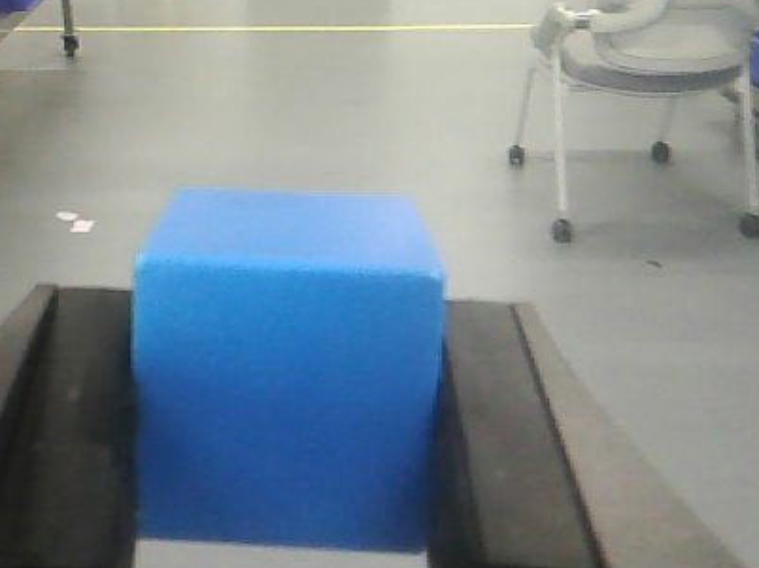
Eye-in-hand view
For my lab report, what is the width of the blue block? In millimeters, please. 31 mm
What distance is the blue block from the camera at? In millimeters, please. 95 mm
